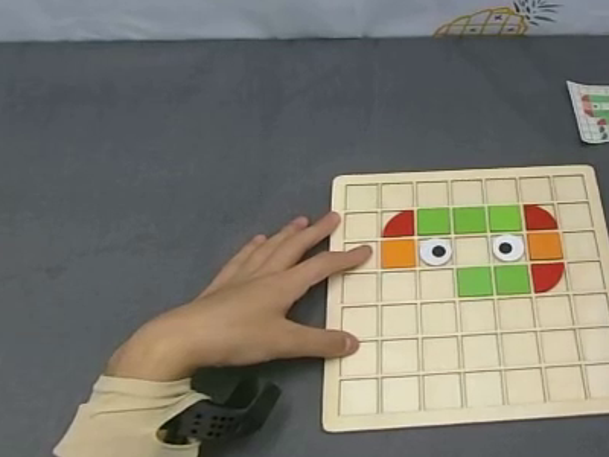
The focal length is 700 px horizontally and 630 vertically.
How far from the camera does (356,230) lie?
1.891 feet

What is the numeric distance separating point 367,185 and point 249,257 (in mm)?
117

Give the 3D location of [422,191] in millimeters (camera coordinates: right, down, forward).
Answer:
(97, -34, 584)

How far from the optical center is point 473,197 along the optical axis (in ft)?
1.878

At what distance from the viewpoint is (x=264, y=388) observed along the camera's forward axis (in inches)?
18.98

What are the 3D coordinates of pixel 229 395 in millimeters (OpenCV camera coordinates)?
(-43, 115, 486)

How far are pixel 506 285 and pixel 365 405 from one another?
0.140m

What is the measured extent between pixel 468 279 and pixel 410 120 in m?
0.176

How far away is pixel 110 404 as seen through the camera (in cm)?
44.7

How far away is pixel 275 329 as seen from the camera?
48.7 centimetres

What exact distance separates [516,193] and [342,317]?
0.589 ft

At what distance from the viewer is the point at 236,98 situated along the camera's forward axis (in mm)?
662

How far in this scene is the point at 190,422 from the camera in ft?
1.526

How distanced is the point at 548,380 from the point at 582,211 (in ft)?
0.512

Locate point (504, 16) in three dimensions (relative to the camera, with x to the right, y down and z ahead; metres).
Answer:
(0.187, -0.226, 0.636)

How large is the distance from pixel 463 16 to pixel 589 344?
35.6 centimetres

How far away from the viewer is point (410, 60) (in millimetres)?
657

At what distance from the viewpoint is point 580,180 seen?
0.565 metres
